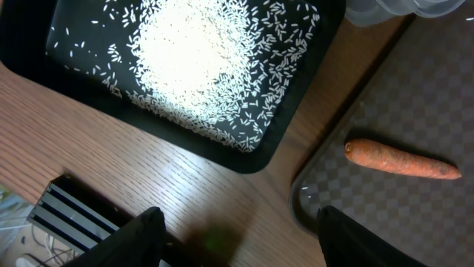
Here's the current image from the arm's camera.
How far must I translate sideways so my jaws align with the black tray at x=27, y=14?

19.7 cm left

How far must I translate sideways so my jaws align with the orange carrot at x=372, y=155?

13.3 cm right

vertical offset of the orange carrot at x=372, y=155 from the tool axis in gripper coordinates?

5.1 cm down

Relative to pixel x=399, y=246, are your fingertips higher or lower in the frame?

higher

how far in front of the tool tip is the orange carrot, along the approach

approximately 13.3 cm

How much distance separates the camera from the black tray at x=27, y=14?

approximately 22.2 cm

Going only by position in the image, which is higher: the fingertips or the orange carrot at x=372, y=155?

the orange carrot at x=372, y=155

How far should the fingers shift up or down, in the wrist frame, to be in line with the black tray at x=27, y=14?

7.4 cm up

